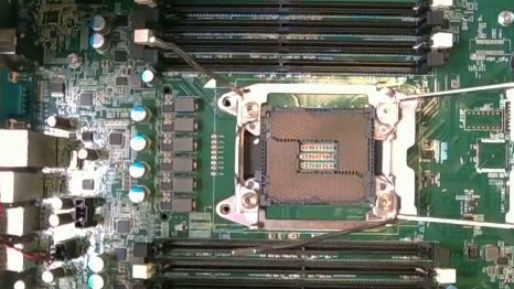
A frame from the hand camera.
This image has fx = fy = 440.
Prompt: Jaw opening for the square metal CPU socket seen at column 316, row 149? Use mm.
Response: 58

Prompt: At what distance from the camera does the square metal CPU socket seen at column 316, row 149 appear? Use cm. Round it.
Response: 23

